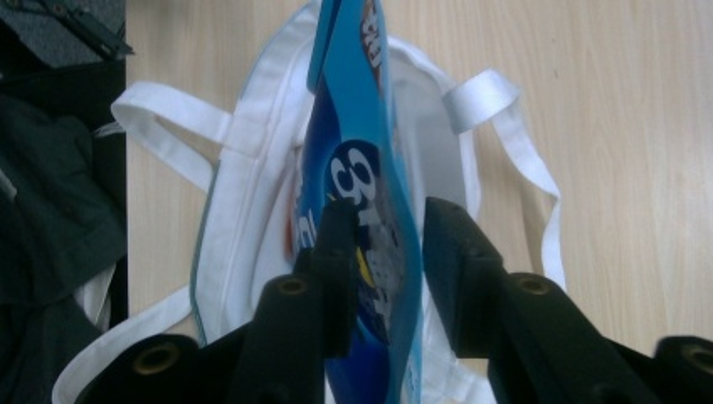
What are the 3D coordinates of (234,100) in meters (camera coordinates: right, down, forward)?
(-0.106, -0.089, 0.319)

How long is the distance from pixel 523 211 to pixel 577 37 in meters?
0.18

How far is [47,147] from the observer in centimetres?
35.1

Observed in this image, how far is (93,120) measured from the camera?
40.2cm

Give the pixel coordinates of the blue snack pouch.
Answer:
[362, 169]

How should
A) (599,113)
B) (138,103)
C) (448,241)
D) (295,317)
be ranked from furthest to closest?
(599,113) > (138,103) > (448,241) > (295,317)

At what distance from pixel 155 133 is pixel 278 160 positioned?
11.1 centimetres

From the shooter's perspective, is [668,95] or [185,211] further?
[668,95]

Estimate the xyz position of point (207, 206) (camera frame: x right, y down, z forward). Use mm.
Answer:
(-105, 3, 258)

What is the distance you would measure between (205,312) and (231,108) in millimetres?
170

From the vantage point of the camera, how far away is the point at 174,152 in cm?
30.2

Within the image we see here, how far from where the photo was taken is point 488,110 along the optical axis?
0.628 feet

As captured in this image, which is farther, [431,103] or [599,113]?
[599,113]

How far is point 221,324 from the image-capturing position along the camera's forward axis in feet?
0.89

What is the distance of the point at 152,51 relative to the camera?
31.5cm

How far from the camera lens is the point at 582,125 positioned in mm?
346

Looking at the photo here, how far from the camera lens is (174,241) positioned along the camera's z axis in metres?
0.30
